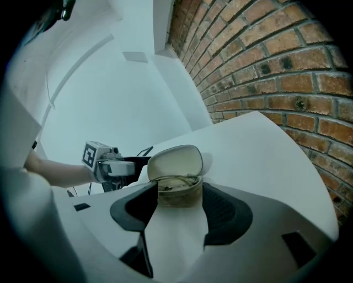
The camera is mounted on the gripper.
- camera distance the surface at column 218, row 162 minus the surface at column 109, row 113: -19 inches.
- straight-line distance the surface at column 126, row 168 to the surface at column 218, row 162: 8 inches.
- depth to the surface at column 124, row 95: 25 inches.
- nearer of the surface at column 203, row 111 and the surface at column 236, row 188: The surface at column 236, row 188.
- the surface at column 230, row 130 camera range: 10 inches.
